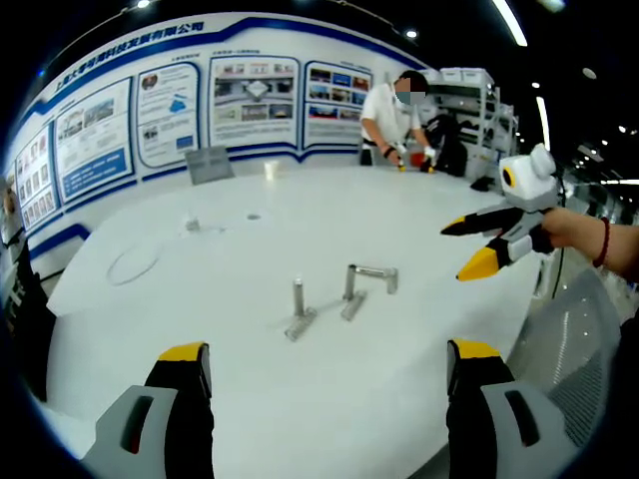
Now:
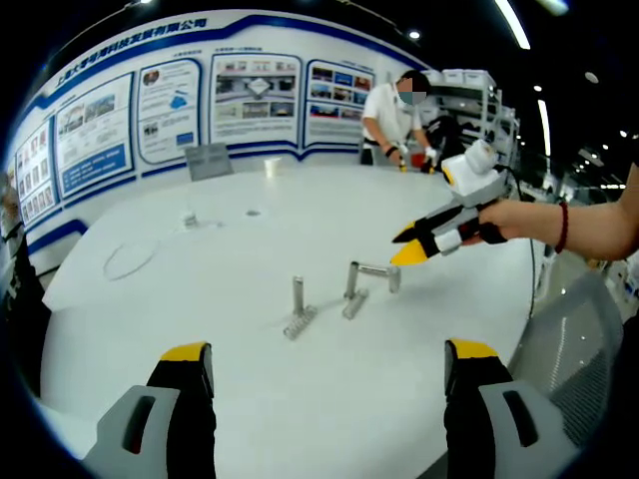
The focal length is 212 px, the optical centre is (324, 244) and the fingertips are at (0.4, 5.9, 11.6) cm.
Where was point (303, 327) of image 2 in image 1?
[303, 328]
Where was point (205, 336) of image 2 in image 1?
[203, 337]
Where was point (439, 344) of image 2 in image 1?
[440, 344]
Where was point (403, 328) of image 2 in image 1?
[401, 329]
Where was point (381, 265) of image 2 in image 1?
[379, 267]
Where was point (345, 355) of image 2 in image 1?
[345, 355]
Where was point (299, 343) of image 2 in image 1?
[299, 344]
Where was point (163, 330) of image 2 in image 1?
[166, 333]
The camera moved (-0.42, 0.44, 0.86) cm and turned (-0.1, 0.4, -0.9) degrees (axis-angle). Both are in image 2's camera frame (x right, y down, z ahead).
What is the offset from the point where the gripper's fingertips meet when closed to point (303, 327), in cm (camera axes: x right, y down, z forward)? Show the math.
Same point in image 1: (303, 328)
Lens distortion: small
With the camera's turn undone = (303, 328) rotated by (0.1, -0.4, 0.9) degrees = (300, 327)
Disparity in x = 300 - 303 = -3 px, too small to triangulate
Estimated depth ≈ 24.4 cm
Right of the camera ≈ -2.6 cm
Down from the camera ≈ 10.1 cm
Offset = (right, down, depth) - fingertips = (-2.6, 10.1, 24.4) - (0.4, 5.9, 11.6) = (-3.0, 4.2, 12.8) cm
Is that point where the fingertips would close? no
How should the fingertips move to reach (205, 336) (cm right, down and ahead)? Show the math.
Same point in image 1: (203, 337)
Lens distortion: too large to triangulate
Estimated depth ≈ 21.3 cm
Right of the camera ≈ -14.7 cm
Down from the camera ≈ 11.4 cm
Offset = (right, down, depth) - fingertips = (-14.7, 11.4, 21.3) - (0.4, 5.9, 11.6) = (-15.1, 5.5, 9.7) cm
Is that point where the fingertips would close? no
